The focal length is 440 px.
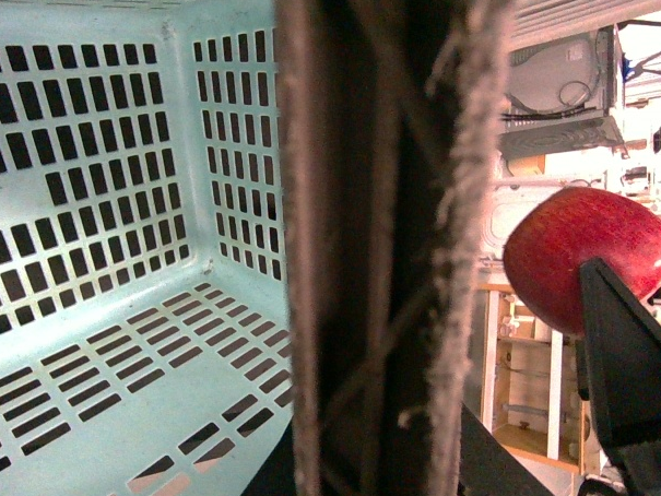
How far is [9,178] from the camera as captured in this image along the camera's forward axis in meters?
0.255

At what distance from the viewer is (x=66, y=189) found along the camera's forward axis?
0.276 metres

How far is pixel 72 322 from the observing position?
302 mm

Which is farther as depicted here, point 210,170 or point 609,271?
point 210,170

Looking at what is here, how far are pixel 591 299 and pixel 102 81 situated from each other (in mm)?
305

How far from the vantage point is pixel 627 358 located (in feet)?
0.633

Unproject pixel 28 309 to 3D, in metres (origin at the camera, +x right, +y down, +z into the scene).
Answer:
(-0.199, 0.041, 0.282)

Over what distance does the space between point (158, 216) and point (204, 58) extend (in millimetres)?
120

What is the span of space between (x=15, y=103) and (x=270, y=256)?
17.8 centimetres

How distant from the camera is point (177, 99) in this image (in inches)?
11.89

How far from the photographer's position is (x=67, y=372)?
0.908ft

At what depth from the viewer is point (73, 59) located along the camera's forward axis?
0.253 meters

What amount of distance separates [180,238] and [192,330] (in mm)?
80

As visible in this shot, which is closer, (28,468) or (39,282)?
(28,468)

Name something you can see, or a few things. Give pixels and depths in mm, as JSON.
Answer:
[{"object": "apple", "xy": [583, 255], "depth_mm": 228}]

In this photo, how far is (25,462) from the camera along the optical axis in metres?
0.226

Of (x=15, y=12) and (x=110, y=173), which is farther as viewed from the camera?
(x=110, y=173)

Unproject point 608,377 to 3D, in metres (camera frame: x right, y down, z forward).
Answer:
(0.124, 0.058, 0.194)
